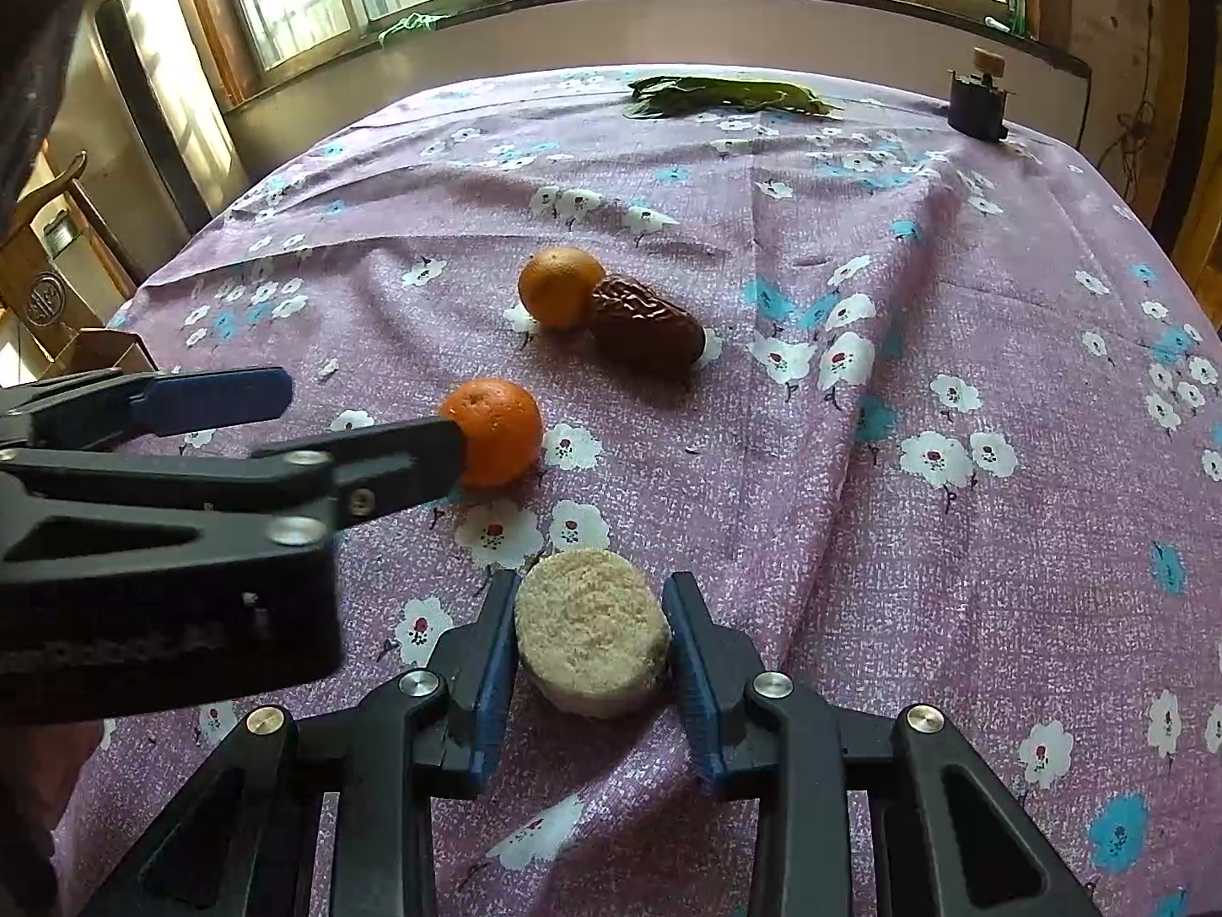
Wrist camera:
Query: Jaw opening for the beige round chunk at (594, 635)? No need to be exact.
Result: About 0.03 m
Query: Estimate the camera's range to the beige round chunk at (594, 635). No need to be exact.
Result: About 0.10 m
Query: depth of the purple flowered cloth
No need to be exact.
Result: About 0.13 m
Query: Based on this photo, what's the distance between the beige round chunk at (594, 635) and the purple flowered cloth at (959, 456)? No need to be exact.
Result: About 0.13 m
